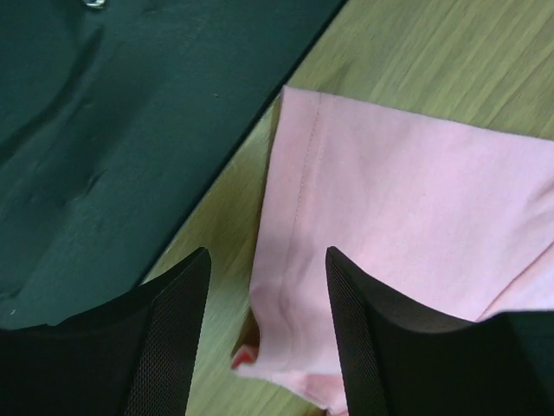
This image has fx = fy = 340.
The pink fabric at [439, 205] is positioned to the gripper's right.
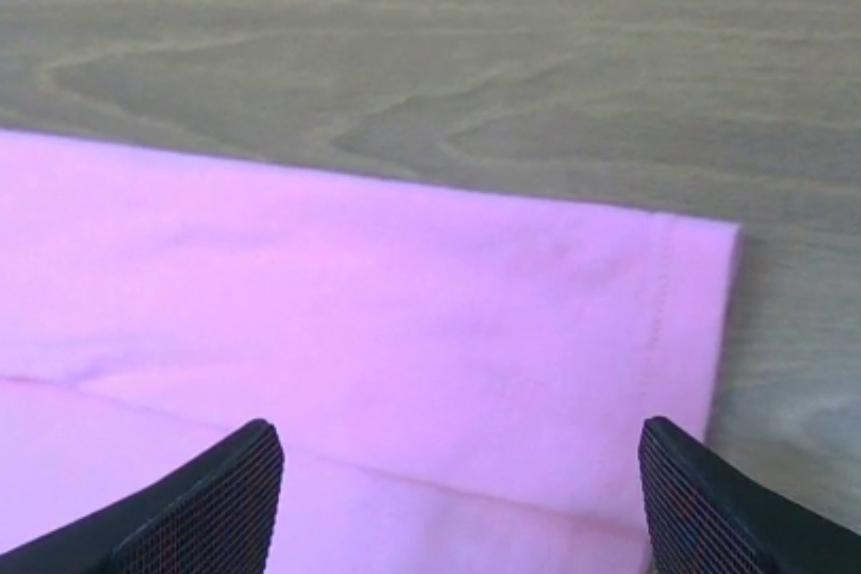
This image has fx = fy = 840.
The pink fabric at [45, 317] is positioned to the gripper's left.
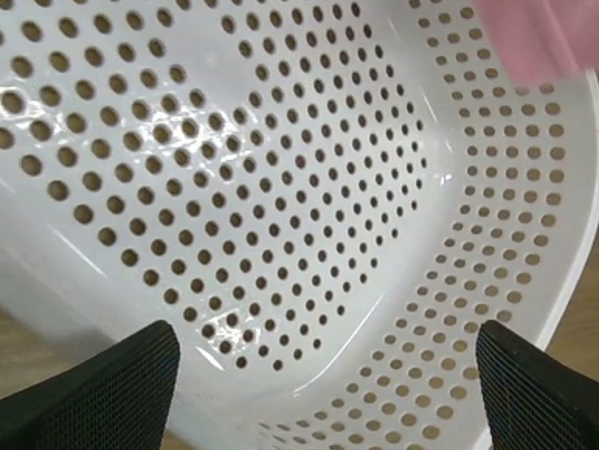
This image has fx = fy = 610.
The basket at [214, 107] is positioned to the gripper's left.
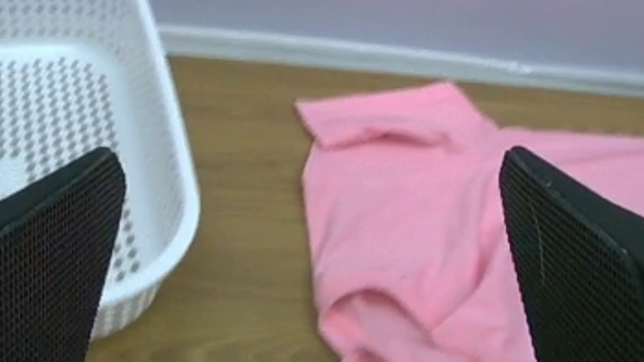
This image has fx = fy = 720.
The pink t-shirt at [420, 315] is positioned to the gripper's right.
